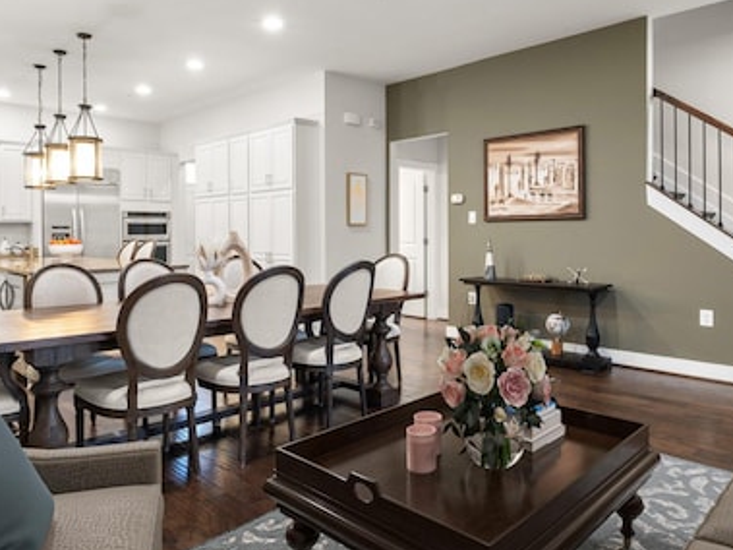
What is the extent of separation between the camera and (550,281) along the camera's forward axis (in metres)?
5.28

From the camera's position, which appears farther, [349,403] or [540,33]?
[540,33]

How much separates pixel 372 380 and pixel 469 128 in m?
3.06

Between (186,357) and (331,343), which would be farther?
(331,343)

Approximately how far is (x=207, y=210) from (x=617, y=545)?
5.98m

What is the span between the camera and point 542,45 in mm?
5317

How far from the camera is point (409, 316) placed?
7831 mm

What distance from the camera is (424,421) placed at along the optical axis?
1936mm

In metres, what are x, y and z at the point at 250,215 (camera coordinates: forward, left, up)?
(6.55, 1.36, 0.69)

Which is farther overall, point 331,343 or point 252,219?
point 252,219

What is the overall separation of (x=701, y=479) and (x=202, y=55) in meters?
5.06

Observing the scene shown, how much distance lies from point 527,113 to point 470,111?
25.4 inches

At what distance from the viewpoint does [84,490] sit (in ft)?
5.25

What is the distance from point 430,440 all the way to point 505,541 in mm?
457

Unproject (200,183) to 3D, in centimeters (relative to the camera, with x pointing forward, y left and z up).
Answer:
(720, 215, 119)

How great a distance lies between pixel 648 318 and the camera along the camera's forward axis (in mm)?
4981

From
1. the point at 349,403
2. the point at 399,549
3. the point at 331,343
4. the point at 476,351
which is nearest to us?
the point at 399,549

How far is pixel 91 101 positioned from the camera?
279 inches

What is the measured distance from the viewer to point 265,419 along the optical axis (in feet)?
12.0

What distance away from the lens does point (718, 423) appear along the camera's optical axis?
3.68 meters

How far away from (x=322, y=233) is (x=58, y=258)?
2.89 metres

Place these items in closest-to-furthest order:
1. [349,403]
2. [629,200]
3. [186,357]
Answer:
[186,357] → [349,403] → [629,200]

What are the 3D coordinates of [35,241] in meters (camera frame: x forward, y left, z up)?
(7.25, 4.34, 0.45)
